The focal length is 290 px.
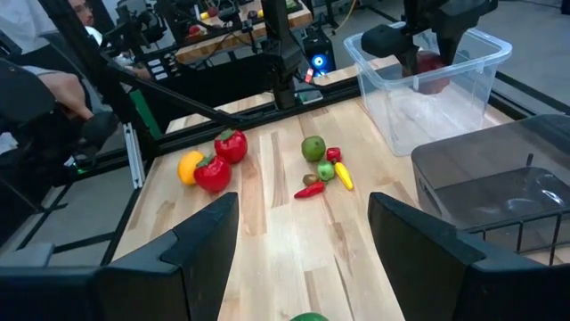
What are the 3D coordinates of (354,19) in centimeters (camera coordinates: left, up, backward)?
(-91.5, 180.2, -373.8)

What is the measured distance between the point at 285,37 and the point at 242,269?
448 millimetres

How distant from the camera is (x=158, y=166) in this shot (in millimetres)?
694

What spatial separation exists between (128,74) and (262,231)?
0.447 metres

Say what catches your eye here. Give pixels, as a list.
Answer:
- person (53, 89)

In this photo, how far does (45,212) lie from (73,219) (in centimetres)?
41.7

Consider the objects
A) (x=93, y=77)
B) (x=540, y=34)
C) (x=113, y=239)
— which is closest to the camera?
(x=113, y=239)

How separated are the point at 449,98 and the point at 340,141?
208 millimetres

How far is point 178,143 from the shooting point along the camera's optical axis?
72.3 centimetres

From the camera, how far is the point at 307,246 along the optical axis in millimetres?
407

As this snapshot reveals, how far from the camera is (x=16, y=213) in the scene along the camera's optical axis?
7.611 feet

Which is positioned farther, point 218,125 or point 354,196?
point 218,125

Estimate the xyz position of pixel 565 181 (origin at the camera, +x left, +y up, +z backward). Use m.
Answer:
(-0.365, -0.030, -0.371)

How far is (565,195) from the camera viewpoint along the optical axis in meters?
0.358

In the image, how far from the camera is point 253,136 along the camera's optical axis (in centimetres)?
68.0

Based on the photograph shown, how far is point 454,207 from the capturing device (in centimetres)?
38.9

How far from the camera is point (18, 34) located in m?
2.785

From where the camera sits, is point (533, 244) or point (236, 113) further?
point (236, 113)
